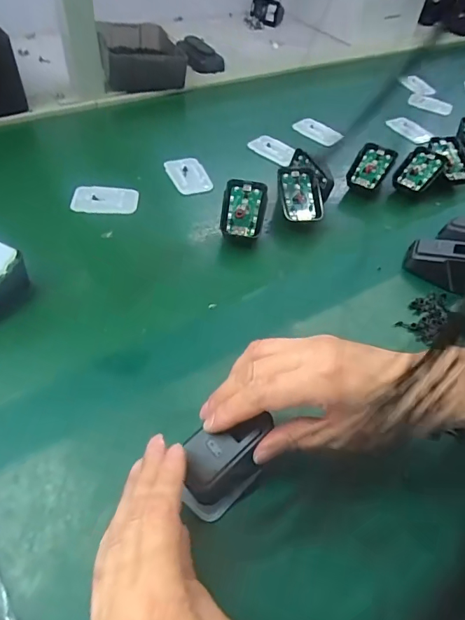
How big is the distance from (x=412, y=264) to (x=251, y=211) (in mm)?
170

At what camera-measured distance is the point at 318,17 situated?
34.38 inches

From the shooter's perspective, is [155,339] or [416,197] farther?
[416,197]

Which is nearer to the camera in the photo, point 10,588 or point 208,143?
point 10,588

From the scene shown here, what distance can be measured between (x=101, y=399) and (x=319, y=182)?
33.1cm

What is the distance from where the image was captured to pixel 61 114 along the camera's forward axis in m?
0.58

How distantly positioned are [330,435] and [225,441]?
0.211 ft

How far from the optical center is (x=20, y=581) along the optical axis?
0.24 metres

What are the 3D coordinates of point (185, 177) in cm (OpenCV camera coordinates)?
(-5.6, -15.8, 51.8)

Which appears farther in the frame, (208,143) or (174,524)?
(208,143)

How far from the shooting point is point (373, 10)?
0.85 metres

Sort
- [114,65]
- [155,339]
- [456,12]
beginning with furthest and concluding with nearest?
[456,12]
[114,65]
[155,339]

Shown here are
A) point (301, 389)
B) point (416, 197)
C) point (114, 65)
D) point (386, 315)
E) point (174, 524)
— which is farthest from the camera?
point (114, 65)

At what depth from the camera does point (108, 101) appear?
0.61 metres

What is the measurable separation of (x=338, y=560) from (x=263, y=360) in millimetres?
147

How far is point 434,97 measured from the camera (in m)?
0.74

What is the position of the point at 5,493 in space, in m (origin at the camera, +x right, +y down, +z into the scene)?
(-0.143, 0.116, 0.274)

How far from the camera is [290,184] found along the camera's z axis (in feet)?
1.59

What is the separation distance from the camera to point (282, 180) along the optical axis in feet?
1.58

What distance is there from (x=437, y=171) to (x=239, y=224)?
0.896ft

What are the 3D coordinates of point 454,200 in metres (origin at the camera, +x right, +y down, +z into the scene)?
(0.280, -0.138, 0.547)

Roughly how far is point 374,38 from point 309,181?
25.33 inches

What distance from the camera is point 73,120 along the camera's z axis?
2.004 ft
